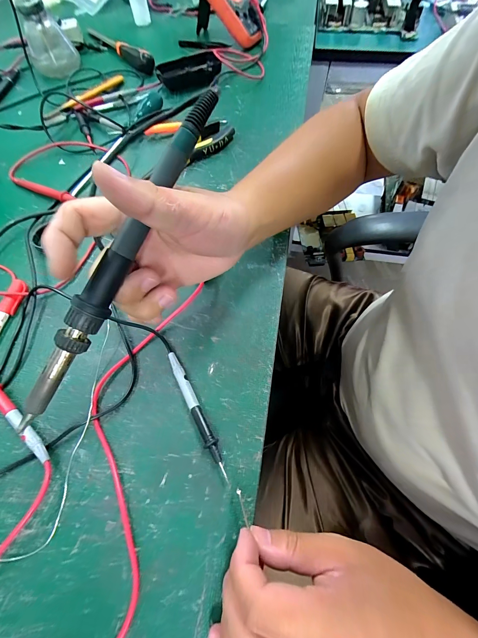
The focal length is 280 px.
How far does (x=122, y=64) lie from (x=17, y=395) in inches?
23.49

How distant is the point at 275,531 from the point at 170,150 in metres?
0.253

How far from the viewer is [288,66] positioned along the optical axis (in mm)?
501

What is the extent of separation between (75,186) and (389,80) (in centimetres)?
38.3

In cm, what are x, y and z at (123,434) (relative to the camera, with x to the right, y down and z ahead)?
(-9.7, 9.7, 23.3)

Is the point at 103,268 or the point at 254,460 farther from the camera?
the point at 254,460

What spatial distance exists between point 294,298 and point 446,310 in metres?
0.266

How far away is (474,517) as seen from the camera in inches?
10.11

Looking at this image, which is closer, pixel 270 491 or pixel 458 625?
pixel 458 625

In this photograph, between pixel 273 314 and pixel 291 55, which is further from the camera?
pixel 291 55

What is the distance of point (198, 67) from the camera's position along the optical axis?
485mm

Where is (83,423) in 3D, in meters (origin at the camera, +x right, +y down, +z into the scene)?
(-0.132, 0.089, 0.236)

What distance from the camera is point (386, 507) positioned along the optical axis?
1.162 ft

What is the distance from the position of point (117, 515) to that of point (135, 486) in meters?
0.021

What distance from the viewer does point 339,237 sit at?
477 mm

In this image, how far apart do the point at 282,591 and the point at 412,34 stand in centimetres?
87.7

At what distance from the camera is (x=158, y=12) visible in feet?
2.022

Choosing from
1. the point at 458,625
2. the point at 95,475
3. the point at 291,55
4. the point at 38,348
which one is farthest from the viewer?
the point at 291,55

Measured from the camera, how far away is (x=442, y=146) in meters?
0.235

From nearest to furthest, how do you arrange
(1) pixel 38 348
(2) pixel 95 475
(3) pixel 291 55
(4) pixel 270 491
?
(2) pixel 95 475 → (1) pixel 38 348 → (4) pixel 270 491 → (3) pixel 291 55

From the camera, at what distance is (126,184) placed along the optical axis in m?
0.140

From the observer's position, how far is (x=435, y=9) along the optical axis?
56.4cm

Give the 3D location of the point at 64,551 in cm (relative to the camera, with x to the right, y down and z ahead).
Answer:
(-12.5, 16.6, 19.8)
